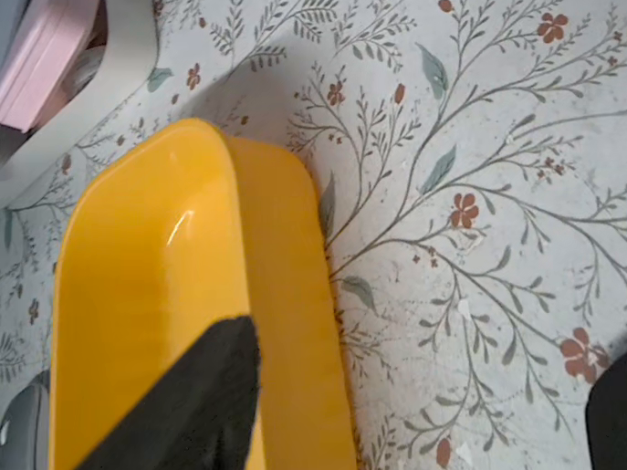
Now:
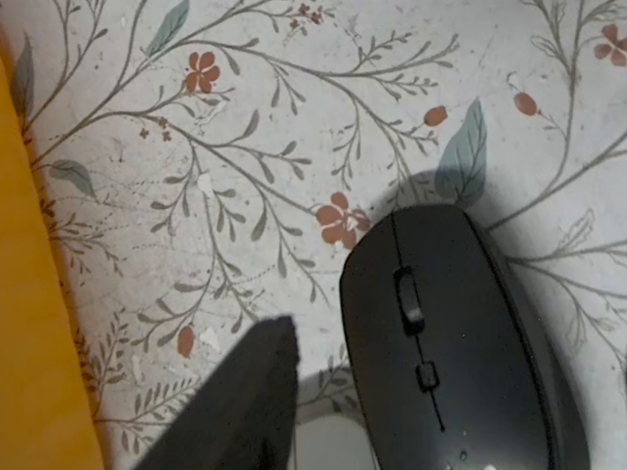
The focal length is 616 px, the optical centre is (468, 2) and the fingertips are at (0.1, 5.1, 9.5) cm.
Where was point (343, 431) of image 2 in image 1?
out of view
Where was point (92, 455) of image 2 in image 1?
out of view
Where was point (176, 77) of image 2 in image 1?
[443, 213]
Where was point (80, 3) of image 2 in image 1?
[373, 148]
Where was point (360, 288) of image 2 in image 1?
[603, 421]
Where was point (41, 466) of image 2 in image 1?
out of view
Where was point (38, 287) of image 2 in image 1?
[332, 384]
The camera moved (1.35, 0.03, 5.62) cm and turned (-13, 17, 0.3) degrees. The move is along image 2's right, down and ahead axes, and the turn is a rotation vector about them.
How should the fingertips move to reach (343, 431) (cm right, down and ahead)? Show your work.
Match in image 1: out of view, so can't triangulate
Depth by eye: about 20.9 cm
Right of the camera: about -4.2 cm
Down from the camera: about 13.6 cm
From the fingertips = (right, down, depth) - fingertips = (-4.2, 13.6, 20.9) - (0.1, 5.1, 9.5) = (-4.3, 8.5, 11.4) cm
Between the fingers? no
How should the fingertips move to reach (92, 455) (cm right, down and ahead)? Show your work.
Match in image 1: out of view, so can't triangulate
Depth by eye: about 23.1 cm
Right of the camera: about -14.1 cm
Down from the camera: about 15.9 cm
From the fingertips = (right, down, depth) - fingertips = (-14.1, 15.9, 23.1) - (0.1, 5.1, 9.5) = (-14.2, 10.8, 13.6) cm
Between the fingers? no
